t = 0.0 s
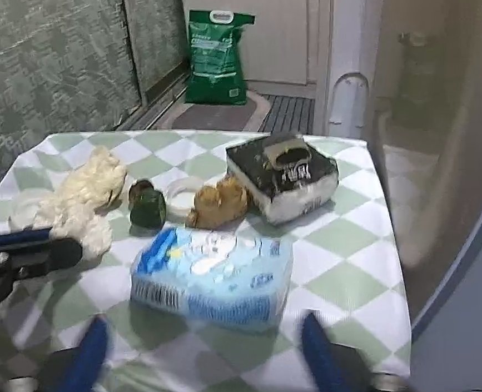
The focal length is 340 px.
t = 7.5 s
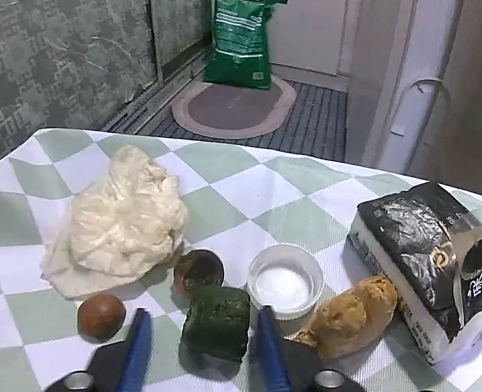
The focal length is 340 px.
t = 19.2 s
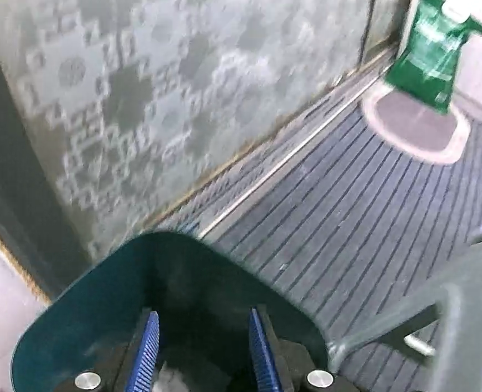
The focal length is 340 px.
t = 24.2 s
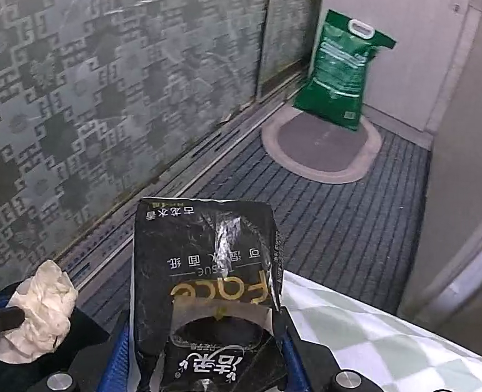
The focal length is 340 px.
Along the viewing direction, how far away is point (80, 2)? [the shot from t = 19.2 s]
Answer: 9.1 in
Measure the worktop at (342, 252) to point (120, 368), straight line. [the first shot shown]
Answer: 5.4 in
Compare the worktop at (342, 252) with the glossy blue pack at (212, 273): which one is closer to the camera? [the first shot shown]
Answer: the glossy blue pack
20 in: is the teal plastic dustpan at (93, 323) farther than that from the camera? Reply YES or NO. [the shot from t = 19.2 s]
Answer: NO
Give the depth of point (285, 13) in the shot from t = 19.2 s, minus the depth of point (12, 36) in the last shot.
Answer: 7.2 in
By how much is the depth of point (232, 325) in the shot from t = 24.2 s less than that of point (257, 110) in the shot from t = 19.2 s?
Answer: 19.5 in
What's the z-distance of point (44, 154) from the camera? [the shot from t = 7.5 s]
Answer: 7.4 in
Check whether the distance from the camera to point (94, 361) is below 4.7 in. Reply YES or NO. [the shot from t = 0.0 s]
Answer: YES
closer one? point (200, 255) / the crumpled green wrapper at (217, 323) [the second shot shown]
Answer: the crumpled green wrapper at (217, 323)
